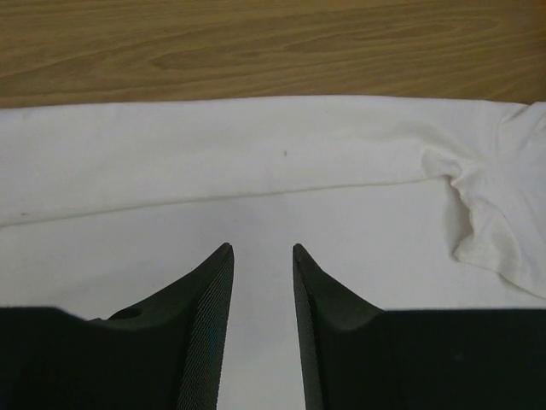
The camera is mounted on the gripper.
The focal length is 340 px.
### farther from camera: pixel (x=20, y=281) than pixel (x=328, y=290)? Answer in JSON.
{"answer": true}

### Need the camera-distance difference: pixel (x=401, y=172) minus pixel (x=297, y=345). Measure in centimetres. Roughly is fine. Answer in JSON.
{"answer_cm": 5}

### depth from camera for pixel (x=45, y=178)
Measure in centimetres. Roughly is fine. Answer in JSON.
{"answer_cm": 22}

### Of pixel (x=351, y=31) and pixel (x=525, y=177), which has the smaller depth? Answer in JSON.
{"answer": "pixel (x=351, y=31)"}

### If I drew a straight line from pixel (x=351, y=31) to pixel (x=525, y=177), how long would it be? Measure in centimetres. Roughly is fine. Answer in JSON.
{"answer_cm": 25}

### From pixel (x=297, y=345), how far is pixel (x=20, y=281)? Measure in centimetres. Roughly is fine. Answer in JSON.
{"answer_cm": 20}

